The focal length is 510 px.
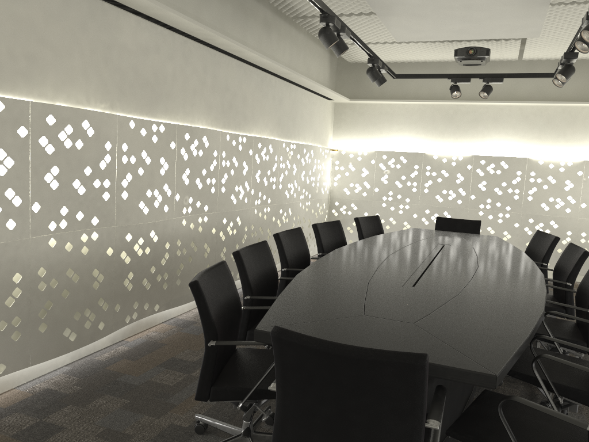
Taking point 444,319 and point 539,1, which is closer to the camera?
point 444,319

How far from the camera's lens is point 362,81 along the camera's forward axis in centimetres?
673

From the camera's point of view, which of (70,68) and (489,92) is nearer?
(70,68)

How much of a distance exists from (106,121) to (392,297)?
6.08ft

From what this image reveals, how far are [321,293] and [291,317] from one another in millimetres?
374

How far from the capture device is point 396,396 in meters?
1.28

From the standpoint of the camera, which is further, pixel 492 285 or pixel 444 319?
pixel 492 285

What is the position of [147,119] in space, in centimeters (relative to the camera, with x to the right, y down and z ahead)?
(-95, -66, 330)

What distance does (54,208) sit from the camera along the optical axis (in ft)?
8.55

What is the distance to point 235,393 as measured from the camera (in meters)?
1.84

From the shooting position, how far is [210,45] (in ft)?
12.5

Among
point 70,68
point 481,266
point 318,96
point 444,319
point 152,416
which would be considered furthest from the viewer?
point 318,96

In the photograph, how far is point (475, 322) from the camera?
1858 mm

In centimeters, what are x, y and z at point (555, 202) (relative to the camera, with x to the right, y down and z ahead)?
(300, -22, 587)

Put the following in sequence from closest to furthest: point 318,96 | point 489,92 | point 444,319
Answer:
point 444,319, point 489,92, point 318,96

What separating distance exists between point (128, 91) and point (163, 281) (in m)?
1.29

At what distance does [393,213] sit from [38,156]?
4.84 meters

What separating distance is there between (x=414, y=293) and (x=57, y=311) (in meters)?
1.83

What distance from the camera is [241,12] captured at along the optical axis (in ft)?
14.1

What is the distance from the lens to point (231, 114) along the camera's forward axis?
4314 millimetres

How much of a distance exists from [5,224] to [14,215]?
7 centimetres

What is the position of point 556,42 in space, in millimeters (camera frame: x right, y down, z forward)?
(2545, -1729, 4954)

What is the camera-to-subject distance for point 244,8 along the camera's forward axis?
14.3ft
